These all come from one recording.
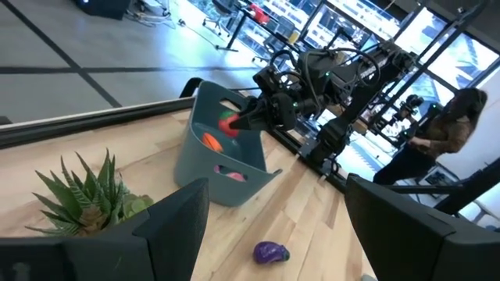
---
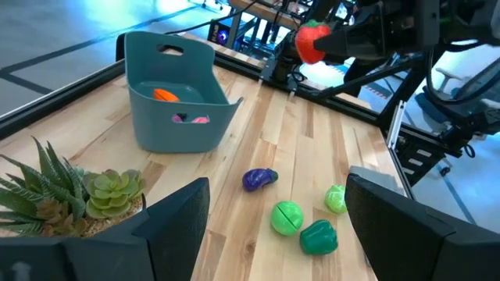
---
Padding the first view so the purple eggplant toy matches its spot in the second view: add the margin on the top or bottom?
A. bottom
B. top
A.
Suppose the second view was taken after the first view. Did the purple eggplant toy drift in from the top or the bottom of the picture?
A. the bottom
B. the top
A.
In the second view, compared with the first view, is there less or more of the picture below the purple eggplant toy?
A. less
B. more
B.
